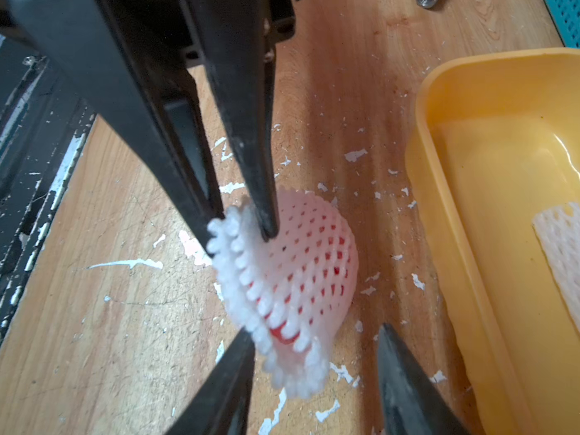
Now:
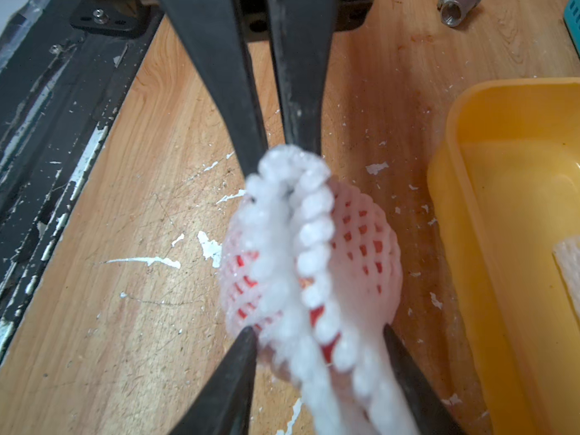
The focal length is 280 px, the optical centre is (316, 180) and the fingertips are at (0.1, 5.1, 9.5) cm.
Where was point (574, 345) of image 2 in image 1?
[556, 314]
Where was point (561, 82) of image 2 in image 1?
[531, 54]
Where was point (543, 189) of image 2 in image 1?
[521, 163]
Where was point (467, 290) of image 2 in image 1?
[444, 270]
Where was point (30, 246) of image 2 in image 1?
[13, 258]
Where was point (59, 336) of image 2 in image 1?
[45, 343]
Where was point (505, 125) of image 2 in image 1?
[477, 103]
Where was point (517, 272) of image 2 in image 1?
[498, 247]
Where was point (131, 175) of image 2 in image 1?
[110, 180]
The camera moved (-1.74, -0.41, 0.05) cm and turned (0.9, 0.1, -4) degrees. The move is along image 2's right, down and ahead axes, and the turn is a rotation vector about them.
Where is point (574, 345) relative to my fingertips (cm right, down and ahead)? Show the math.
In image 1: (556, 314)
Lens distortion: small
Without the rotation = (556, 314) rotated by (-0.9, -0.1, 4) degrees = (547, 336)
Parallax in x = 547 - 574 = -27 px
Pixels from centre = 547 - 316 = 231 px
Depth = (focal length * move right - pixels from centre * move ahead) / parallax = (280 * (-1.74) - 231 * 0.05) / (-27) = (-487.2 - 11.55) / (-27) = -498.75 / (-27) = 18.5 cm
Right of the camera: about 17.1 cm
Down from the camera: about 10.2 cm
Offset = (right, down, depth) - fingertips = (17.1, 10.2, 18.5) - (0.1, 5.1, 9.5) = (17.0, 5.1, 9.0) cm
Between the fingers? no
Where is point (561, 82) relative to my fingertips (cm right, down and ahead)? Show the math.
In image 1: (531, 54)
Lens distortion: small
Without the rotation = (531, 54) rotated by (-0.9, -0.1, 4) degrees = (537, 75)
Parallax in x = 537 - 561 = -24 px
Pixels from centre = 537 - 316 = 221 px
Depth = (focal length * move right - pixels from centre * move ahead) / parallax = (280 * (-1.74) - 221 * 0.05) / (-24) = (-487.2 - 11.05) / (-24) = -498.25 / (-24) = 20.8 cm
Right of the camera: about 18.3 cm
Down from the camera: about -6.8 cm
Offset = (right, down, depth) - fingertips = (18.3, -6.8, 20.8) - (0.1, 5.1, 9.5) = (18.2, -11.9, 11.3) cm
Between the fingers? no
